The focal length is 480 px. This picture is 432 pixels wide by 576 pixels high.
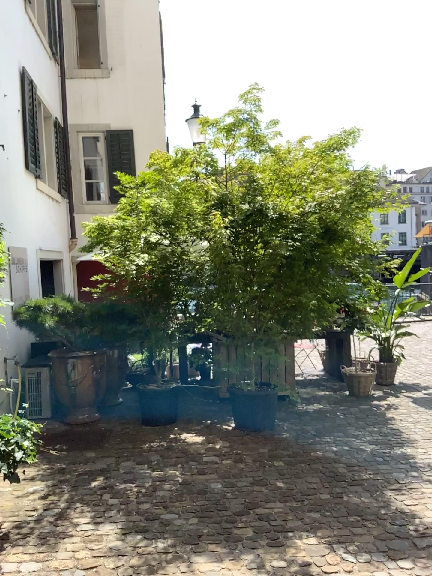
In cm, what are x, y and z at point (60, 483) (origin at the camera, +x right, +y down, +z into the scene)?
(-114, 145, 352)

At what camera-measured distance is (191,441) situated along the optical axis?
441cm

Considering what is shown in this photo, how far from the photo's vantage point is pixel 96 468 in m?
3.82

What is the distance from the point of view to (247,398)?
4781 millimetres

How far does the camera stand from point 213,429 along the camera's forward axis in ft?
15.7

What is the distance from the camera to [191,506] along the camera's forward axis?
10.1ft

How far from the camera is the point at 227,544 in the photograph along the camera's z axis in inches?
103

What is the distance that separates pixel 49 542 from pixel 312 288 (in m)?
3.08

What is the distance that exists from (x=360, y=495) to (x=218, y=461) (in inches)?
45.3

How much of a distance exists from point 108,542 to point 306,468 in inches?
64.9

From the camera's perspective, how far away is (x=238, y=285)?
181 inches

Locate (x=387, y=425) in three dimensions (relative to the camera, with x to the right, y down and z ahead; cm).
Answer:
(168, 138, 475)

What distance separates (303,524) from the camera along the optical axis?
9.30 feet

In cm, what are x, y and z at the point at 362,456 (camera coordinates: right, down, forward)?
(119, 139, 392)

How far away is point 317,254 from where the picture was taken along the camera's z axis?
15.3 ft
